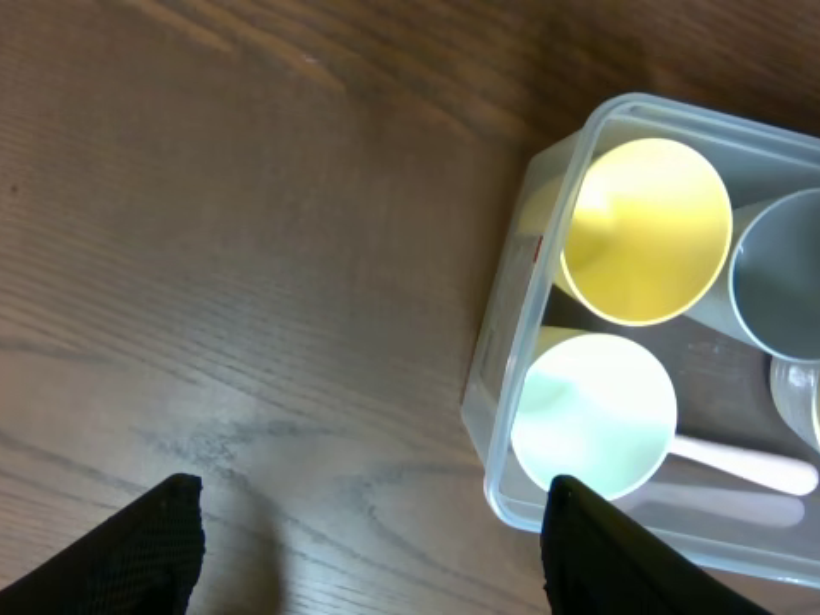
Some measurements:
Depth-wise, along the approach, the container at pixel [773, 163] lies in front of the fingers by 0.170 m.
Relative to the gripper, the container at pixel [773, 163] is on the right.
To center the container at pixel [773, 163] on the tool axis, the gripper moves 0.176 m right and 0.024 m up.
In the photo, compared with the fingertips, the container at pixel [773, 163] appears higher.
